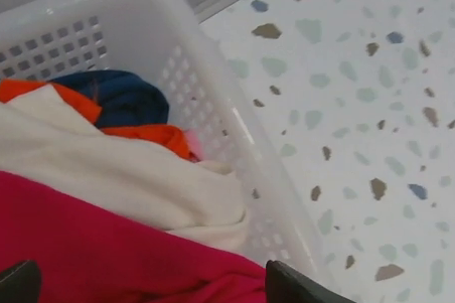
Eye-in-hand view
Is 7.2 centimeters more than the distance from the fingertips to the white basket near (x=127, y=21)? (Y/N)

N

